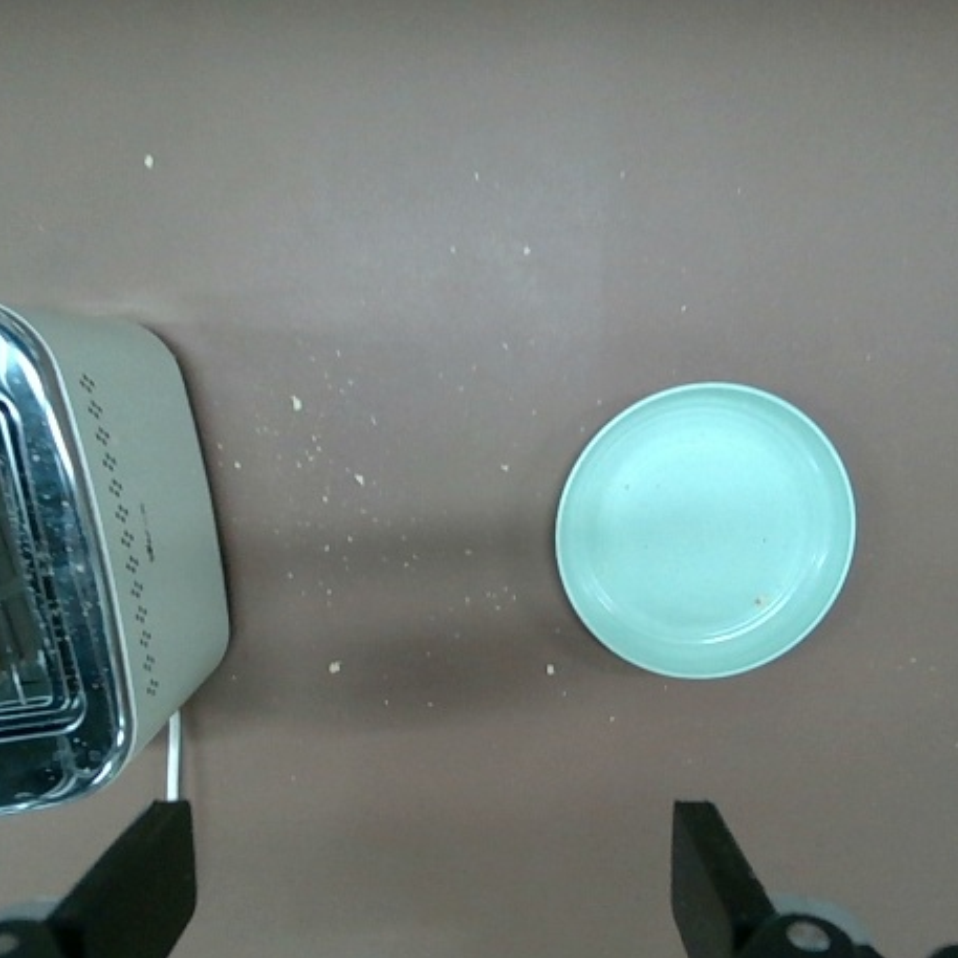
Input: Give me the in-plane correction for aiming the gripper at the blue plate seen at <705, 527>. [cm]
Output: Right: 15.8 centimetres, then up: 1.7 centimetres.
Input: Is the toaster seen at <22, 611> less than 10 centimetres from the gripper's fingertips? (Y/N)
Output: N.
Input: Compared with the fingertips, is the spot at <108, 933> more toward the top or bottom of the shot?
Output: Bottom.
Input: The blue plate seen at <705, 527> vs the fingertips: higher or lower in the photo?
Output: Higher.
